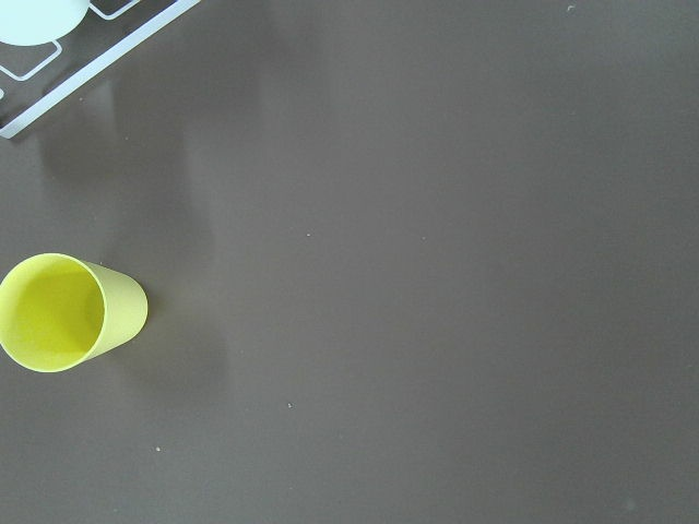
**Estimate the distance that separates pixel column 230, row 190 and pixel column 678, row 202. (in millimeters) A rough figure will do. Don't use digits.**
Three hundred forty-six millimetres.

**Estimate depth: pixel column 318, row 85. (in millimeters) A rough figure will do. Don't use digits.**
Four hundred five millimetres.

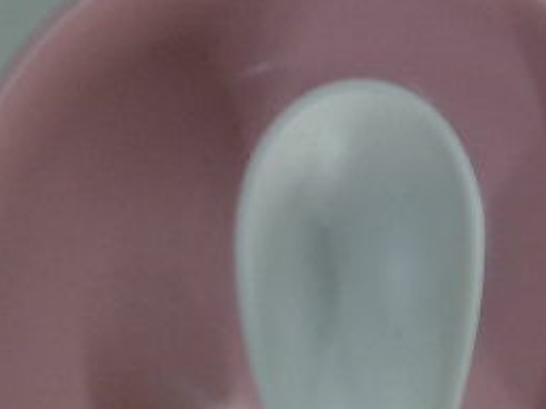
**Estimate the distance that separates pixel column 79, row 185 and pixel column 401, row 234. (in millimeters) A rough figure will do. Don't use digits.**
Seventy-three millimetres.

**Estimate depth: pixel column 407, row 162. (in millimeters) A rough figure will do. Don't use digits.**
One hundred sixty-eight millimetres.

